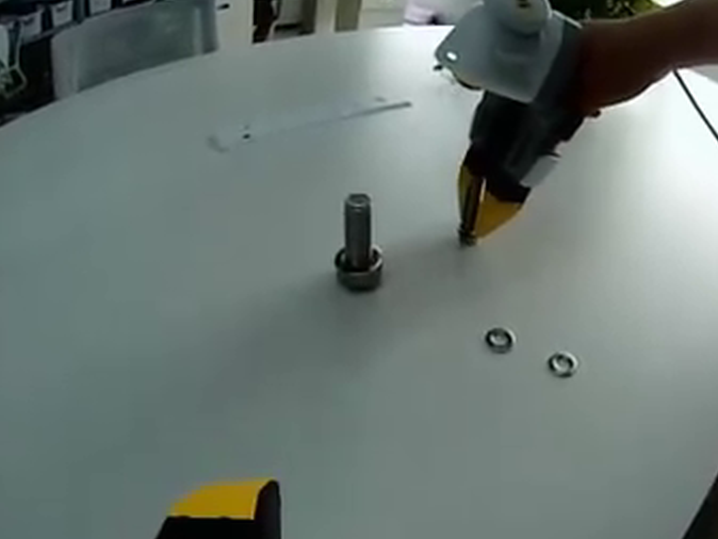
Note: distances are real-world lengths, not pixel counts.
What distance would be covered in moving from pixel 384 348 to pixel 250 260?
13.8cm

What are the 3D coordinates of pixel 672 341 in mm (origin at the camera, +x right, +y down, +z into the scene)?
(232, 55, 276)

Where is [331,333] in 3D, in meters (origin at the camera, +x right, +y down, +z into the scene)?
(-0.019, 0.041, 0.296)

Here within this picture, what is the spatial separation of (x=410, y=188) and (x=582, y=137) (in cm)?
33.5

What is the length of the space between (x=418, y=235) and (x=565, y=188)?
0.661 feet

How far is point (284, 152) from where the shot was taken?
1.680 ft

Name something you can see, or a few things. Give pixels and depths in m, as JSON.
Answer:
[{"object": "large bolt", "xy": [359, 241], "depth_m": 0.308}]

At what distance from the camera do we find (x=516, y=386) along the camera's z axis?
256mm

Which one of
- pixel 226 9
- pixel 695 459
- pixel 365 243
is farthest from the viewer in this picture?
pixel 226 9

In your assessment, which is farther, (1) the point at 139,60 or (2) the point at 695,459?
(1) the point at 139,60

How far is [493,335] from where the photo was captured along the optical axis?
0.290 m

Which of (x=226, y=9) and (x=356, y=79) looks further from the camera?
(x=226, y=9)

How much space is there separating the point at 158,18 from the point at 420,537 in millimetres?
1187

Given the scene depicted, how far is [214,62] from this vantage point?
90.9cm

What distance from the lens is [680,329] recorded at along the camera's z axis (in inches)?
11.23

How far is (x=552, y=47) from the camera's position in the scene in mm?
230

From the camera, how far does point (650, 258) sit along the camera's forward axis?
358 mm

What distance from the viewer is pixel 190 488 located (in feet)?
0.692
